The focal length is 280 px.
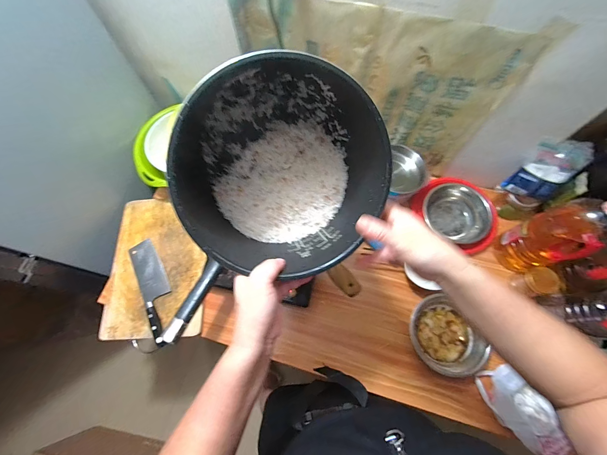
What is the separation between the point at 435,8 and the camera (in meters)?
0.445

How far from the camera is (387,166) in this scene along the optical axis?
0.306m

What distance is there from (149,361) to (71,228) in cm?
92.7

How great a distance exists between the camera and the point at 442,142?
2.283 feet

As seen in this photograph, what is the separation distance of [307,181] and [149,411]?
1.452m

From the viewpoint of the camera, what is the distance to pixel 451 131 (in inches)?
25.89

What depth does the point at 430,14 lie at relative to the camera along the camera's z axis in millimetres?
451

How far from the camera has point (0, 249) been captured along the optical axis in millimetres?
556

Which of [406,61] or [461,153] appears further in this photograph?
[461,153]

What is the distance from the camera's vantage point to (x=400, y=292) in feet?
2.238

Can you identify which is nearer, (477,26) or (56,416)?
(477,26)

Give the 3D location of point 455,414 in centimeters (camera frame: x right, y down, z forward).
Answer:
(32.8, 40.2, 59.4)

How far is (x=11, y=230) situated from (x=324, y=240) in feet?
2.220

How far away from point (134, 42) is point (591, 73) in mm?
938

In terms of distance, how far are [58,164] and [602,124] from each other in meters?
1.329

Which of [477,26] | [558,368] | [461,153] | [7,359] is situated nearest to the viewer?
[558,368]

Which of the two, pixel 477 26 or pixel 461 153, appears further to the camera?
pixel 461 153

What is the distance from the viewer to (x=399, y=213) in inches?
12.95

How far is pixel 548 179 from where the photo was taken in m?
0.624

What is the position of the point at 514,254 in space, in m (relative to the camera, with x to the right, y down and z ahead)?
(0.515, 0.065, 0.675)

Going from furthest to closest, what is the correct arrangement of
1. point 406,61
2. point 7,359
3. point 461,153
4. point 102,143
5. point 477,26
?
point 7,359 → point 102,143 → point 461,153 → point 406,61 → point 477,26

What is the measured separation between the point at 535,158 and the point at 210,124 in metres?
0.699

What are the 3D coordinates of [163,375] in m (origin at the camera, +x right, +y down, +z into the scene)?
(-0.685, 0.720, 1.346)
